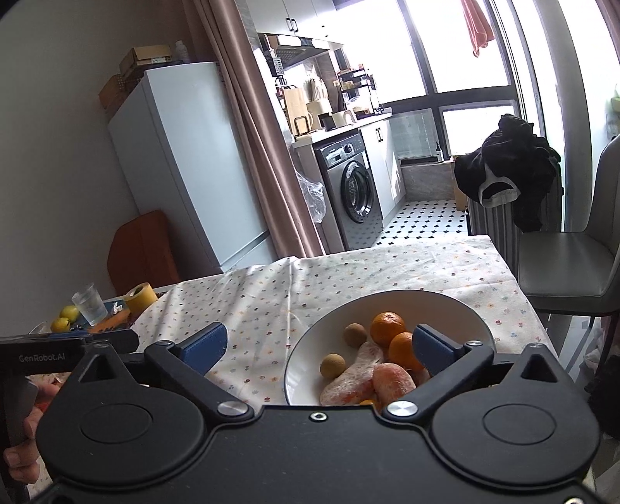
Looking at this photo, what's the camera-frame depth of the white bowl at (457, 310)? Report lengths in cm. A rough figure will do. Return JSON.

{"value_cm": 28}

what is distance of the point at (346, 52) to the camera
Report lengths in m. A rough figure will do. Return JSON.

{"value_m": 2.37}

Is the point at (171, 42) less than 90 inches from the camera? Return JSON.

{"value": true}

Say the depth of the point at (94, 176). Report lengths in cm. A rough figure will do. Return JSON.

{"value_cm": 107}

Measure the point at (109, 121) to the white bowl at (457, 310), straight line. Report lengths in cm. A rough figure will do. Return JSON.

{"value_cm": 164}

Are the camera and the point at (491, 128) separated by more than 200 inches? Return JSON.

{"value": false}

